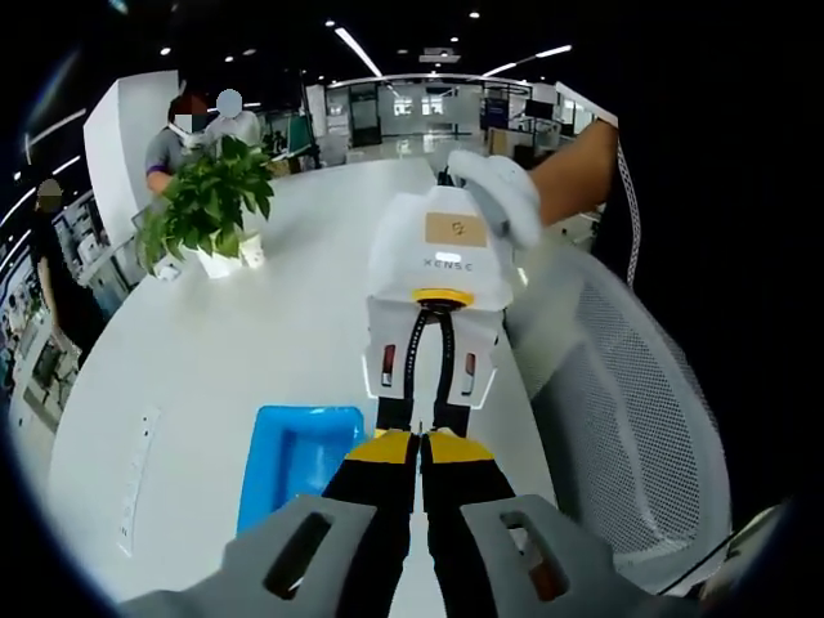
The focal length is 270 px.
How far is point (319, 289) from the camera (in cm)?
49.7
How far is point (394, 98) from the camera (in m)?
4.179
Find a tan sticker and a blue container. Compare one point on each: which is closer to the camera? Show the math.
Tan sticker: pixel (465, 231), depth ≈ 10.7 cm
Blue container: pixel (299, 447), depth ≈ 26.6 cm
Depths: 10.7 < 26.6
Answer: tan sticker
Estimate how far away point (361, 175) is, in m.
1.198
